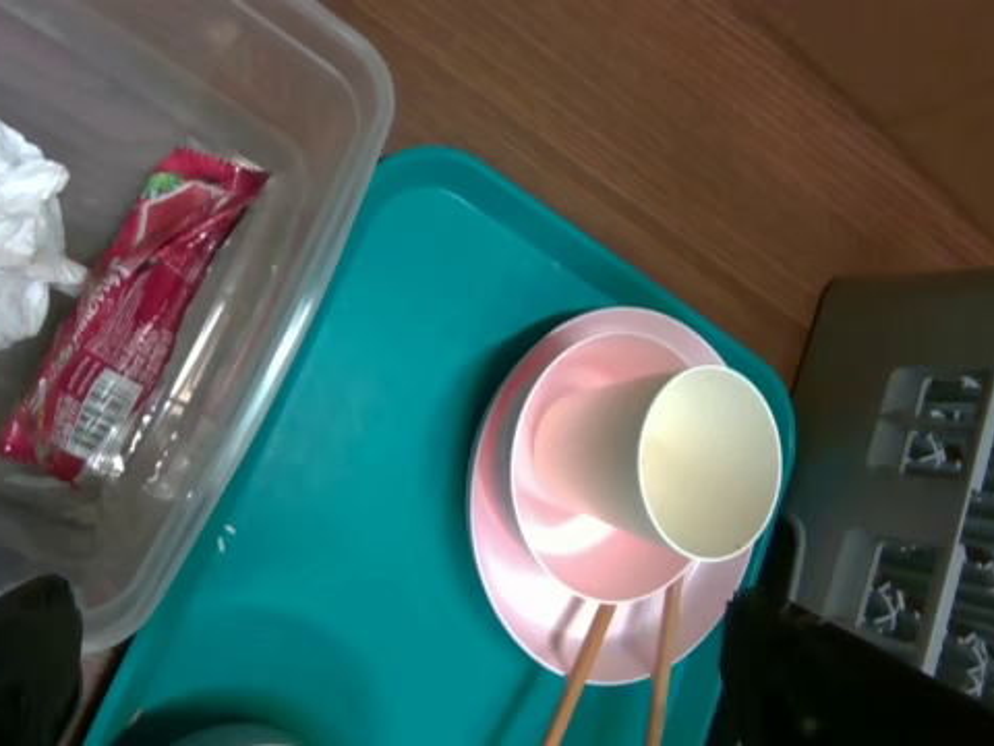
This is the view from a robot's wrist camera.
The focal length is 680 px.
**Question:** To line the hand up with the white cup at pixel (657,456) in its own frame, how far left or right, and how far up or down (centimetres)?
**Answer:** Right by 9.5 cm; down by 6.6 cm.

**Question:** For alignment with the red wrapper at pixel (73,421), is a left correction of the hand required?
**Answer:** Yes.

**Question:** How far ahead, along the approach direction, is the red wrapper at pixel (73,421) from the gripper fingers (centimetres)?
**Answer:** 13.5 cm.

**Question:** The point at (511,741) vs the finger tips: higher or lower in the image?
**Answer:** Lower.

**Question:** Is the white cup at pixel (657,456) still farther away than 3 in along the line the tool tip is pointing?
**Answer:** Yes.

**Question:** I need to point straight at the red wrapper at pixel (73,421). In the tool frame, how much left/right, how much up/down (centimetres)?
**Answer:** Left by 11.7 cm; down by 4.7 cm.

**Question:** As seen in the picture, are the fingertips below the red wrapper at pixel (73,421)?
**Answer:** Yes.

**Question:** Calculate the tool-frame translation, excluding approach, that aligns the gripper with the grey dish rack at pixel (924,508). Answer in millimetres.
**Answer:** Right by 261 mm; down by 134 mm.

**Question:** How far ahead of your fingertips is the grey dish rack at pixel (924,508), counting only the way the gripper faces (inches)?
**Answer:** 7.9 in.

